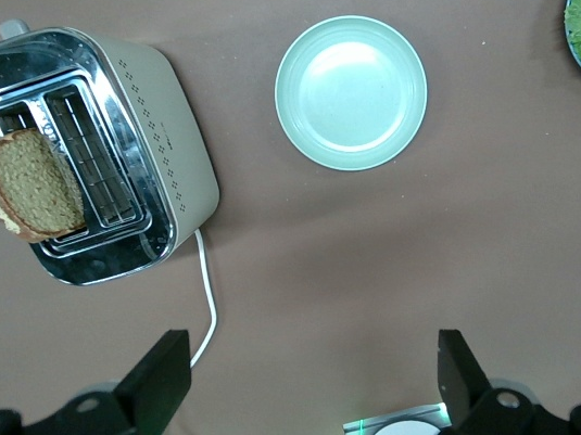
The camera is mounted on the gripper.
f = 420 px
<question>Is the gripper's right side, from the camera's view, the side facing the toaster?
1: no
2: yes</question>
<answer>1</answer>
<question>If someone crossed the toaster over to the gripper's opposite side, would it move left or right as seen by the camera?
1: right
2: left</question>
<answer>1</answer>
